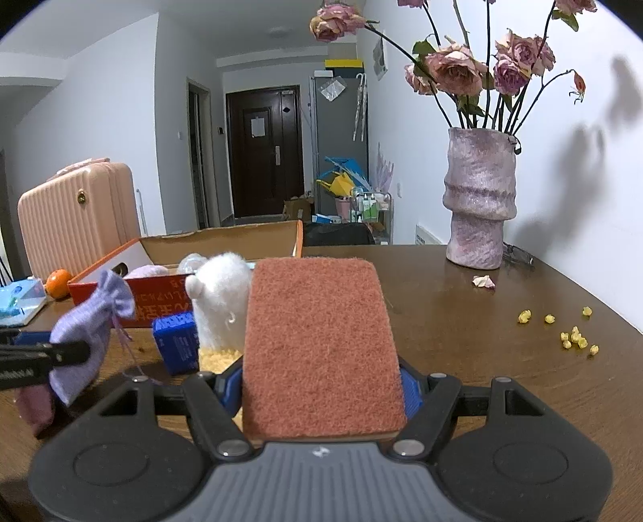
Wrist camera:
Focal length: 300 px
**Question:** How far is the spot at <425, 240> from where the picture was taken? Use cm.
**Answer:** 130.2 cm

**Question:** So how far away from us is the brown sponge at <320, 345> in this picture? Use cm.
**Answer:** 12.2 cm

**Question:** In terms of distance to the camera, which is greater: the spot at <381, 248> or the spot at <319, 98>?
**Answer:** the spot at <319, 98>

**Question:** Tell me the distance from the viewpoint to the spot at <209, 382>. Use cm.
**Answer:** 9.5 cm

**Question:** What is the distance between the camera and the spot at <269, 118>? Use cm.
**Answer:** 408.2 cm

